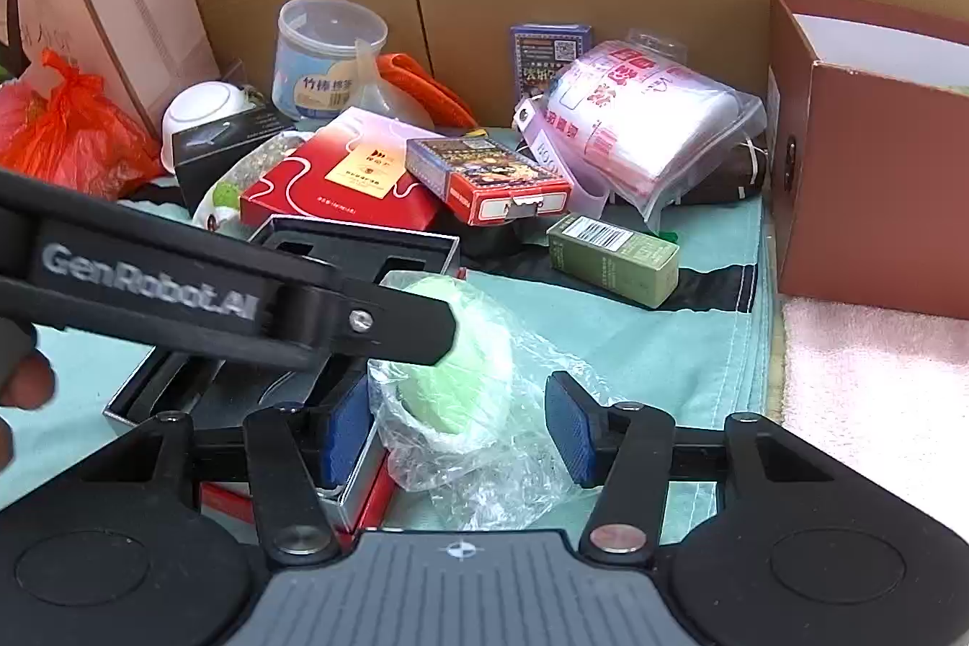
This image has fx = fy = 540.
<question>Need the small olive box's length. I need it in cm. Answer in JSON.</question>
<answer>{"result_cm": 6.6}</answer>
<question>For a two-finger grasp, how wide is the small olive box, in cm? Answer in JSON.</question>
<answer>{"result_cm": 2.9}</answer>
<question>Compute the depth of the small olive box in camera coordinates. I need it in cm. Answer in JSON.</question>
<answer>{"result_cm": 22.9}</answer>
